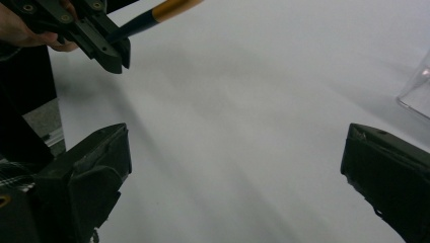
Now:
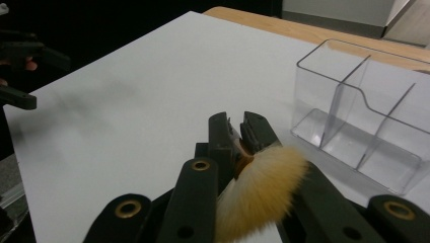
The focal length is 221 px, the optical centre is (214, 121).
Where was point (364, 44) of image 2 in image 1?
out of view
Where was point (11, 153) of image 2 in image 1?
[57, 97]
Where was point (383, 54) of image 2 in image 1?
out of view
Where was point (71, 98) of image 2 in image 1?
hidden
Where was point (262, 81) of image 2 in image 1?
[350, 33]
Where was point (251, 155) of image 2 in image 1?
out of view
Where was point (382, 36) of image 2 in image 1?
out of view
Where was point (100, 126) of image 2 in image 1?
[144, 69]
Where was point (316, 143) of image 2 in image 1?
out of view
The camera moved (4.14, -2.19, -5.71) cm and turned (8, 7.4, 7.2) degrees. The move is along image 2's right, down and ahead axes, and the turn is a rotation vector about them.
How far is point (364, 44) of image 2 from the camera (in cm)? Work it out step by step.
In image 1: out of view, so can't triangulate
Depth by eye ≈ 41.9 cm
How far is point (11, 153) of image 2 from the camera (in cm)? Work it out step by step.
In image 1: (57, 97)
Lens distortion: small
With the camera's turn undone = (57, 97) rotated by (-8, -7.4, -7.2) degrees = (9, 151)
Disparity in x = 9 - 11 = -2 px, too small to triangulate
Depth by eye ≈ 133.7 cm
